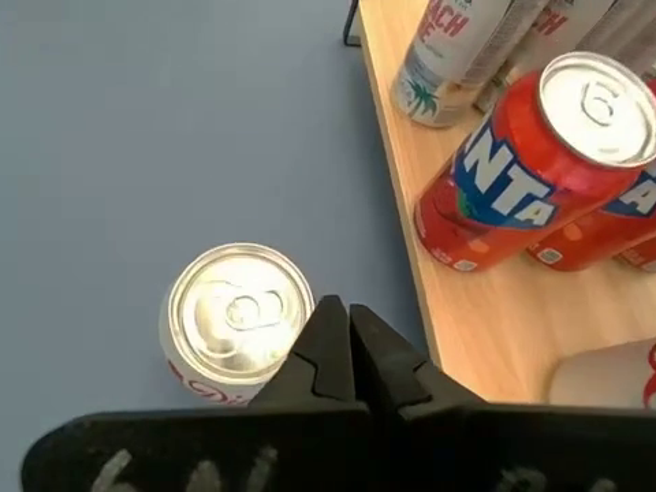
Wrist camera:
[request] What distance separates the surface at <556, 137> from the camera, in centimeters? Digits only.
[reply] 17.7
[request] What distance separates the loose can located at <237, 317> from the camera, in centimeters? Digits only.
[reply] 16.4
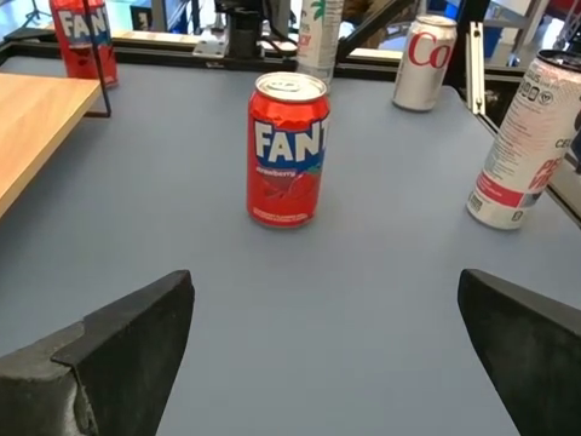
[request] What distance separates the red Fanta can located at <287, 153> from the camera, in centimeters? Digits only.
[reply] 31.8
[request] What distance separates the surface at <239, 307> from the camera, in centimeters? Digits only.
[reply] 30.4
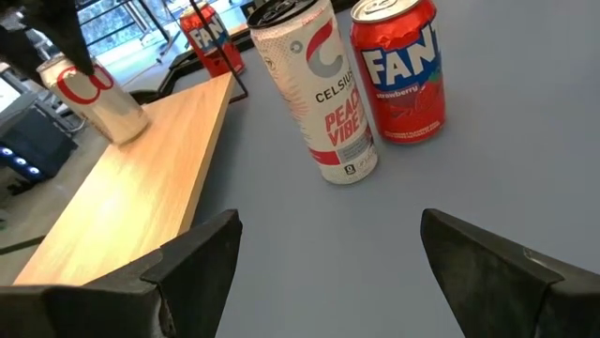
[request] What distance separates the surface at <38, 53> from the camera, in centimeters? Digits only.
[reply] 37.2
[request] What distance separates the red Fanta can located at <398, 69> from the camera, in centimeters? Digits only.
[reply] 23.9
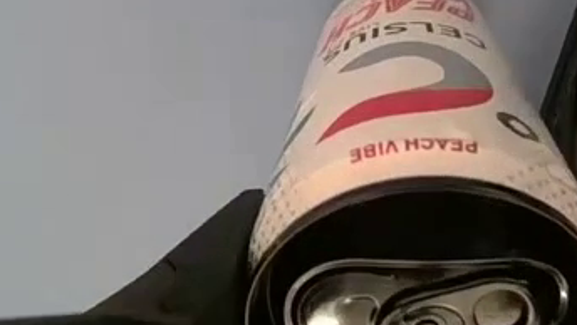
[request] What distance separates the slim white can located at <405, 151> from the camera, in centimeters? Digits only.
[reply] 7.4
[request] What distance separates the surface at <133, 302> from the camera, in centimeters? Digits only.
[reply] 6.8
